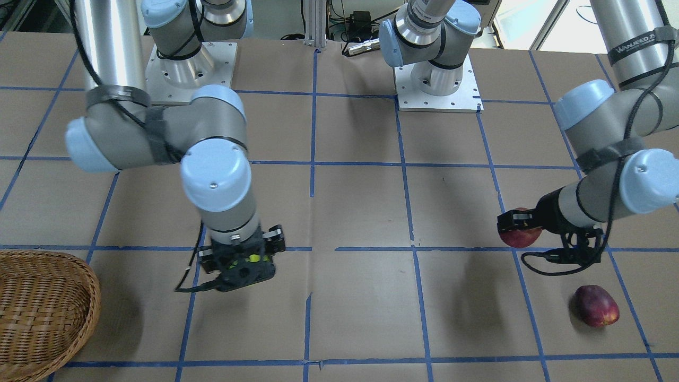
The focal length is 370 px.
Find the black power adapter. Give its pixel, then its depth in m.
(359, 22), 2.219 m
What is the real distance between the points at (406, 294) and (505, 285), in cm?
23.1
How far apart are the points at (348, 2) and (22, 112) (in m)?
1.928
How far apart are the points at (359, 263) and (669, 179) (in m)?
0.556
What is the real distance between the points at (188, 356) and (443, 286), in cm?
55.2
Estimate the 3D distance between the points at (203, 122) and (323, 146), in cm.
53.2
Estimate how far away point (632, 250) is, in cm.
89.7
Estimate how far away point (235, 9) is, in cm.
89.3
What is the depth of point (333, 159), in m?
0.984
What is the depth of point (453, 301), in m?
0.808
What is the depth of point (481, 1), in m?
1.990
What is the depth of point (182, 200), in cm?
89.8
